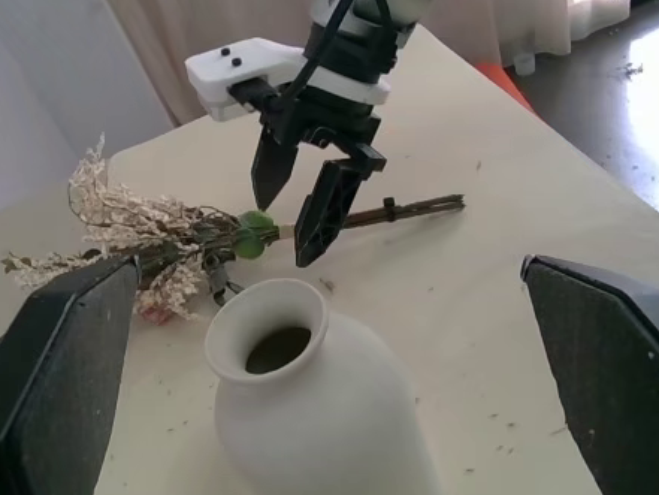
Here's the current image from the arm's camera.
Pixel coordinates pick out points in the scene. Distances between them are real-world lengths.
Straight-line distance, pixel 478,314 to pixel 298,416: 0.18 m.
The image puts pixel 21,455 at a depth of 0.06 m.
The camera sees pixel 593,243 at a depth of 0.37 m.
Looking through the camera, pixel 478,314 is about 0.36 m away.
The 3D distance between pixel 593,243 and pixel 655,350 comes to 0.32 m.
